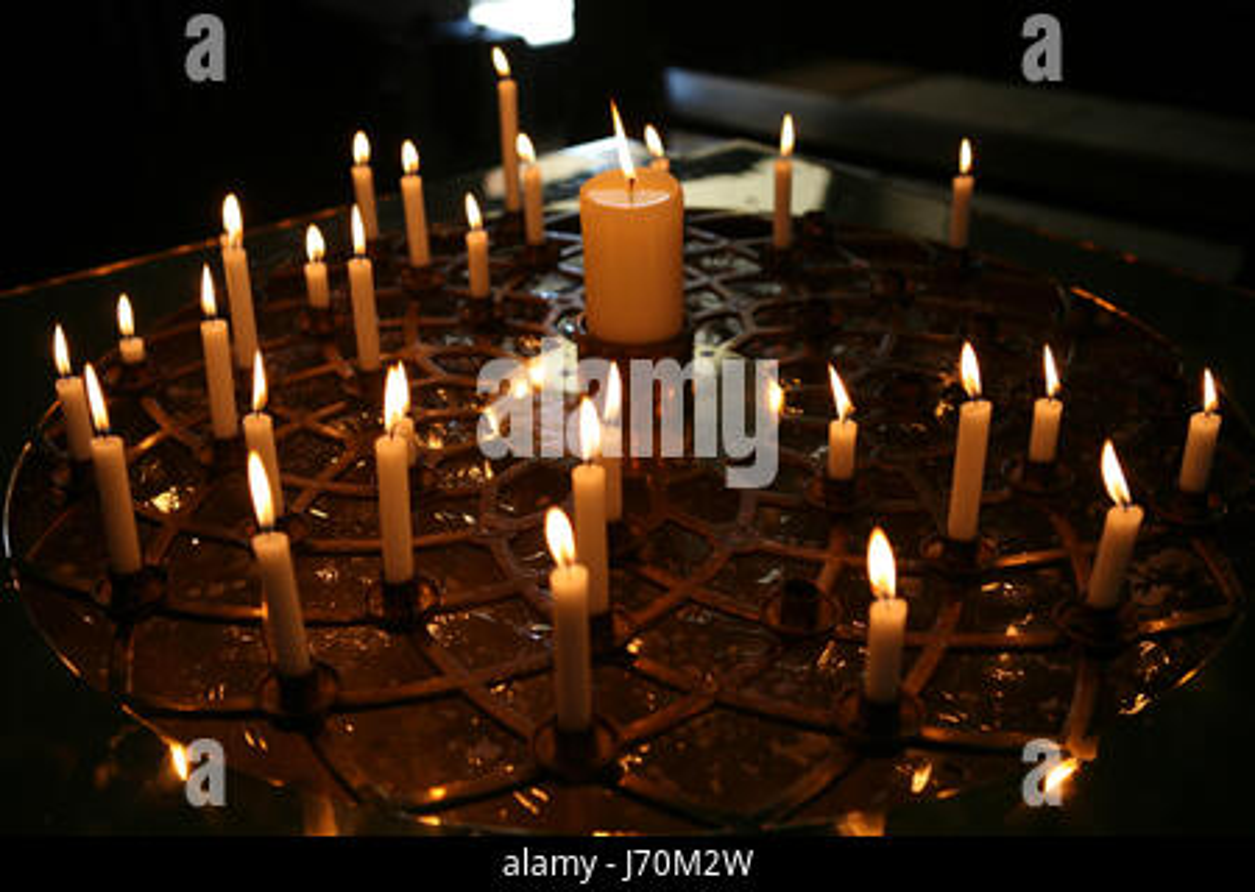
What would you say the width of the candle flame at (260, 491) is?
About 0.8 cm
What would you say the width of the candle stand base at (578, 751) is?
About 3.5 cm
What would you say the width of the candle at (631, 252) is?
About 5.3 cm
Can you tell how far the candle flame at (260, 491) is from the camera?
About 83.9 cm
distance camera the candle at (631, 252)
About 108.2 cm
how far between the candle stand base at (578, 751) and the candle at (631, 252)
About 34.6 cm
